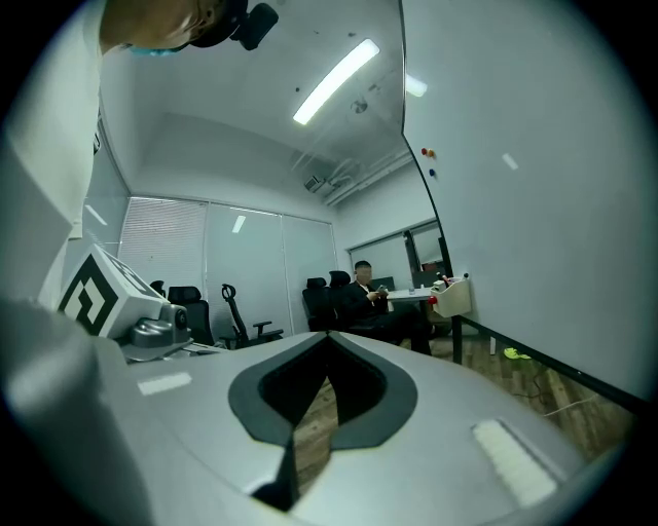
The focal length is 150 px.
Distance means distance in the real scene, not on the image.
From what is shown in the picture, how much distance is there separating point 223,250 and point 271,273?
0.772 m

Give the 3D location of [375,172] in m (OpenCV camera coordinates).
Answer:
(0.785, -1.489, 2.410)

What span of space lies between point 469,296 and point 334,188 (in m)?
3.165

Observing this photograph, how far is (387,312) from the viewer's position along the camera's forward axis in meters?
1.596

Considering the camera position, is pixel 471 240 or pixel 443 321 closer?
pixel 471 240

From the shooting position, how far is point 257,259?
7.113 feet

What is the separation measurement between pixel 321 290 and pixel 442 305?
2120mm

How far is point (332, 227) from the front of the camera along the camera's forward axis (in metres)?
3.314

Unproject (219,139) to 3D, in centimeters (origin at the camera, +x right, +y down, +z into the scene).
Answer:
(-190.4, -206.2, 193.8)

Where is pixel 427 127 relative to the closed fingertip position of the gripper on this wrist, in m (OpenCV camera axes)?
(0.340, -0.502, 0.279)

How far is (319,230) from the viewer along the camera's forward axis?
307.2cm

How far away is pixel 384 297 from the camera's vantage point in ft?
5.118

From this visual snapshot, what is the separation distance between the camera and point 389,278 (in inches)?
101.30

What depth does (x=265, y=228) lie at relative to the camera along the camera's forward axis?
2346mm

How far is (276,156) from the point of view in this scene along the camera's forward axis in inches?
102.88

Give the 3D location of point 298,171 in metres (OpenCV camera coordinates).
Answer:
(-0.651, -1.823, 2.945)

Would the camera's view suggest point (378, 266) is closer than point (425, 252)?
No

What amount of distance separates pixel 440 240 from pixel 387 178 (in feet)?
8.357

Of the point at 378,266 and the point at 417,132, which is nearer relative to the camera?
the point at 417,132

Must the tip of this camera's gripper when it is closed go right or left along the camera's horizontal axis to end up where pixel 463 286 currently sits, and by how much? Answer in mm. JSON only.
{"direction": "right", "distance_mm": 423}

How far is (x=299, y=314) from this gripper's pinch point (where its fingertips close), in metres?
2.514

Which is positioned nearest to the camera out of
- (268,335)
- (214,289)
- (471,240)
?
(471,240)

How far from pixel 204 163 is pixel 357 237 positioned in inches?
118.90

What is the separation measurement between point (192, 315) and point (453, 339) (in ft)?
6.691

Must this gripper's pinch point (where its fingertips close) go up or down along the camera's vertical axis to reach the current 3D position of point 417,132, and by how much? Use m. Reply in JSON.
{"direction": "up", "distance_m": 0.555}

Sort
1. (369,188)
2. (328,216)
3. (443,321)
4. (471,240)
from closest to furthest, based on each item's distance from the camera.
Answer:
1. (471,240)
2. (443,321)
3. (369,188)
4. (328,216)

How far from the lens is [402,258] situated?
2.571m
